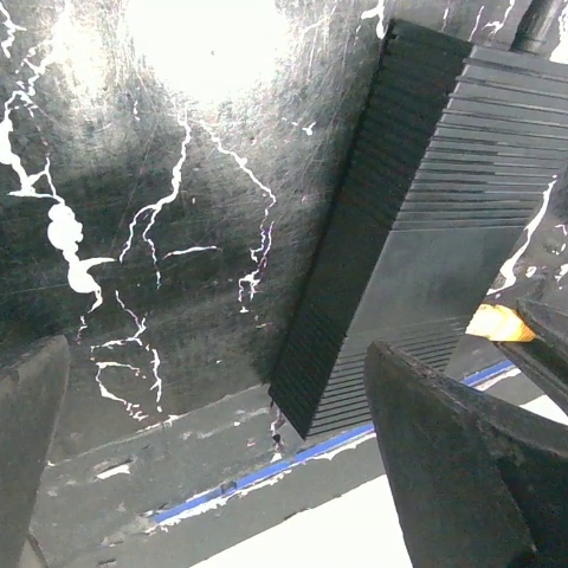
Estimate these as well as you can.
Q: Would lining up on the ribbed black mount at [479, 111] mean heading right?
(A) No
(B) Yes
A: (B)
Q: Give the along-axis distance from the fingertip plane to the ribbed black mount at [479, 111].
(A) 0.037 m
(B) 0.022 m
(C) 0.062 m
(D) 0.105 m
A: (A)
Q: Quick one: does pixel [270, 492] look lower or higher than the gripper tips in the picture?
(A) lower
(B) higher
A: (A)
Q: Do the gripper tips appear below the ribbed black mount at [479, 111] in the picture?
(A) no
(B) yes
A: (B)
